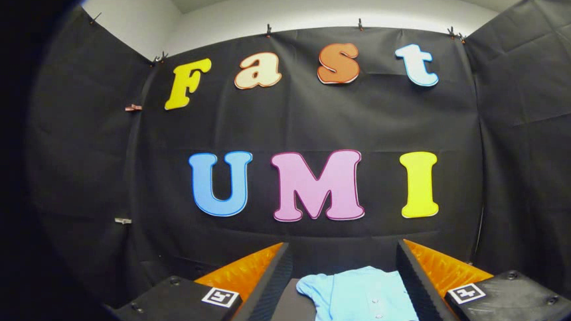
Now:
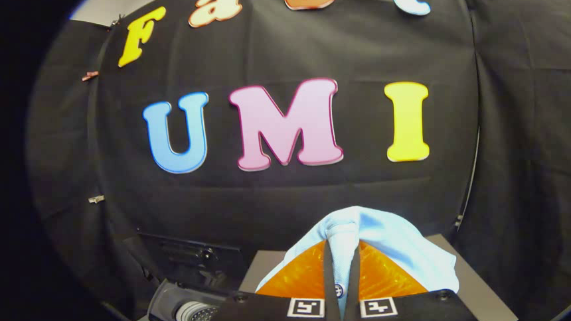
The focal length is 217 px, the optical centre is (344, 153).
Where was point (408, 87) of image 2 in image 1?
[420, 156]
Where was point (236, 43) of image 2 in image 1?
[277, 110]
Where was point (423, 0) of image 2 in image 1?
[432, 70]
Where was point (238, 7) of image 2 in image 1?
[278, 75]
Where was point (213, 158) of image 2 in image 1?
[251, 208]
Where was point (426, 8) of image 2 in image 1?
[434, 79]
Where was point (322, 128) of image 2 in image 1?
[347, 191]
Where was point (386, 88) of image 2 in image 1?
[401, 157]
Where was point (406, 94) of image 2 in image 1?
[418, 162]
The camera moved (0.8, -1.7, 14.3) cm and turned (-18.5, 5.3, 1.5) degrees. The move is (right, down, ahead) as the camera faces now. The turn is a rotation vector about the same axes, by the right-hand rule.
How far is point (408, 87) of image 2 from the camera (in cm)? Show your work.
Same point in image 1: (420, 156)
Lens distortion: too large to triangulate
Estimated depth: about 69.2 cm
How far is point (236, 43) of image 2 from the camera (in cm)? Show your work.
Same point in image 1: (277, 110)
Lens distortion: too large to triangulate
Estimated depth: about 60.1 cm
